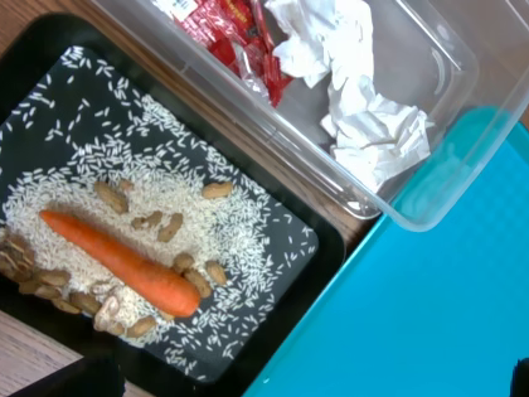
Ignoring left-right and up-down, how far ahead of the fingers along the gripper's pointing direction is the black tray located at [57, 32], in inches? It's 10 in.
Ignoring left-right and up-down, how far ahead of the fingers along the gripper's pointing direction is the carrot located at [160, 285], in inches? It's 7 in.
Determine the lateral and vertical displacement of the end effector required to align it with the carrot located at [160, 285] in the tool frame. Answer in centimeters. Shift 12 cm left and 10 cm down.
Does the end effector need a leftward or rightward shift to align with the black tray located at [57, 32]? From what I can see, left.
